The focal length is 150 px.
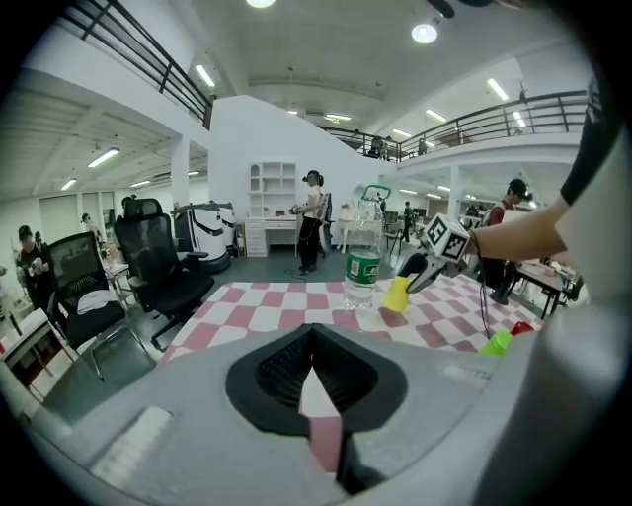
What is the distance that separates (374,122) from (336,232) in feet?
20.952

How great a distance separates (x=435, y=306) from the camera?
396mm

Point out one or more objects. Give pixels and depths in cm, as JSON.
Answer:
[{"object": "upside-down yellow cup", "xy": [396, 295], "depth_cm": 35.9}]

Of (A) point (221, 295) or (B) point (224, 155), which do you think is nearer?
(A) point (221, 295)

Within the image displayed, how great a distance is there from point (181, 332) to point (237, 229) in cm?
274.3

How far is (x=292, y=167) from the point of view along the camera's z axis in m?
2.854

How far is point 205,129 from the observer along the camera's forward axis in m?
2.279

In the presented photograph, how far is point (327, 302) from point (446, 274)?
33.6 cm

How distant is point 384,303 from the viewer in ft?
1.254

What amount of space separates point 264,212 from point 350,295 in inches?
119.91

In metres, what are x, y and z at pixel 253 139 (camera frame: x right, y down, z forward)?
(-1.217, -2.329, 2.615)

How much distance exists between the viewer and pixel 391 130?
5792mm

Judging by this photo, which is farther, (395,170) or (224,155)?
(395,170)

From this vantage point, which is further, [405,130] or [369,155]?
[405,130]

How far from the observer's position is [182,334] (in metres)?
0.263

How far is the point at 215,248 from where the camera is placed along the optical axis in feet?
6.952

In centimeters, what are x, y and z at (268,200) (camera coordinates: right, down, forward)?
(-91.6, -107.0, 303.1)

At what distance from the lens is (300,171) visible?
2960mm
